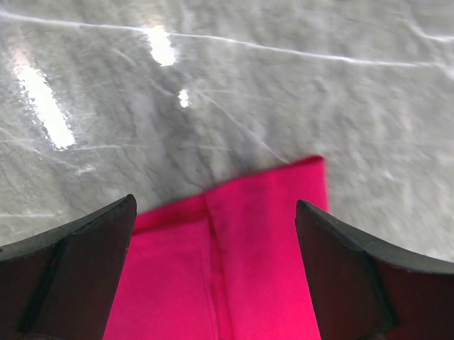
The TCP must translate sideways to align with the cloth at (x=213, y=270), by 0.5 centimeters to the left.
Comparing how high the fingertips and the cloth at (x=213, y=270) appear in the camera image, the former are higher.
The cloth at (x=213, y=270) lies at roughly 23.8 centimeters from the camera.
